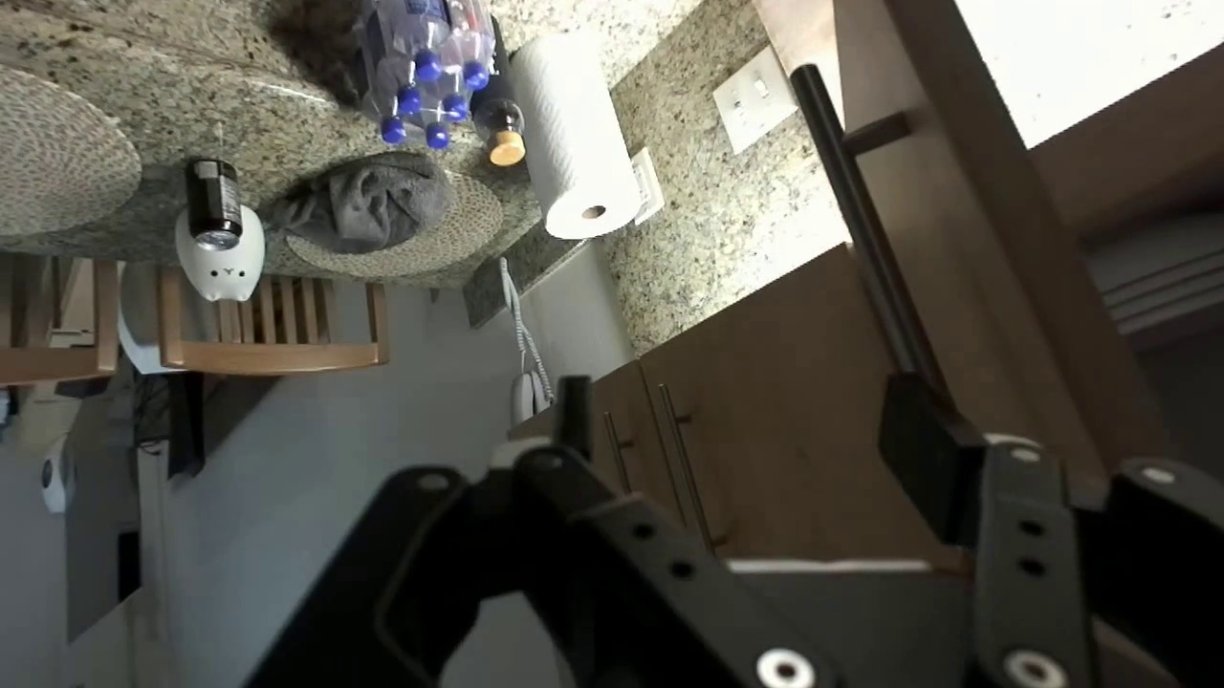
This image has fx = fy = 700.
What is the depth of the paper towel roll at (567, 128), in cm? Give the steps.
Physical size ≈ 31.6 cm
Edges: (541, 37), (599, 235)
Size in the image = √((599 − 541)² + (235 − 37)²) = 206 px
Depth = focal length × physical size / size in the image = 700 × 31.6 / 206 = 107.4 cm
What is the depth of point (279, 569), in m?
2.40
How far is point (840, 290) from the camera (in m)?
0.61
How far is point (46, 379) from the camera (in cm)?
130.7
